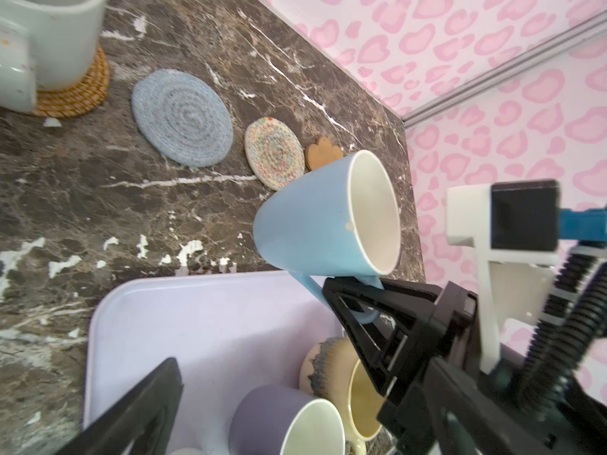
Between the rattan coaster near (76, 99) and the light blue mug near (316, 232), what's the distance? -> 23.6 centimetres
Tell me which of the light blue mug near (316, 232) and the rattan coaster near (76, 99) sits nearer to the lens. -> the light blue mug
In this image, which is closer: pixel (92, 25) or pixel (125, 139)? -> pixel (92, 25)
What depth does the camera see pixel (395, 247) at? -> 20.2 centimetres
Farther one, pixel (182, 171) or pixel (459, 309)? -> pixel (182, 171)
